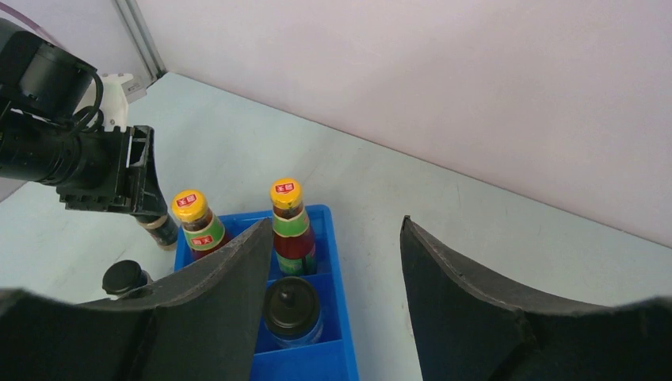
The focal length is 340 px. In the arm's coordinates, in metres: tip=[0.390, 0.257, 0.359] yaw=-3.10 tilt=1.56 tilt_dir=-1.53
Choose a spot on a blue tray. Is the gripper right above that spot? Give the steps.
Blue tray: at (322, 360)
Going straight down, the gripper lands at: (335, 376)
Error right in the picture ≈ -0.016 m
Error up in the picture ≈ 0.015 m
Picture right, in the arm's axes = (cos(yaw), sin(yaw)) = (cos(-3.10), sin(-3.10)) = (-0.999, -0.042)
Picture up, in the arm's axes = (-sin(yaw), cos(yaw)) = (0.042, -0.999)
Move = error right × picture right + error up × picture up = -0.016 × (-0.999, -0.042) + 0.015 × (0.042, -0.999) = (0.017, -0.014) m
Target = tip + move = (0.390, 0.257) + (0.017, -0.014) = (0.407, 0.243) m
Distance to move = √(0.017² + (-0.014)²) = 0.022 m
Lined up (within 0.02 m)? 0.022 ≥ 0.02, so no
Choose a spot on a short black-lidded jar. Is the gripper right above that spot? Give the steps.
Short black-lidded jar: at (124, 278)
Going straight down, the gripper lands at: (335, 376)
Error right in the picture ≈ -0.238 m
Error up in the picture ≈ 0.080 m
Picture right, in the arm's axes = (cos(yaw), sin(yaw)) = (cos(-3.10), sin(-3.10)) = (-0.999, -0.042)
Picture up, in the arm's axes = (-sin(yaw), cos(yaw)) = (0.042, -0.999)
Move = error right × picture right + error up × picture up = -0.238 × (-0.999, -0.042) + 0.080 × (0.042, -0.999) = (0.241, -0.070) m
Target = tip + move = (0.390, 0.257) + (0.241, -0.070) = (0.631, 0.187) m
Distance to move = √(0.241² + (-0.070)²) = 0.251 m
Lined up (within 0.02 m)? 0.251 ≥ 0.02, so no
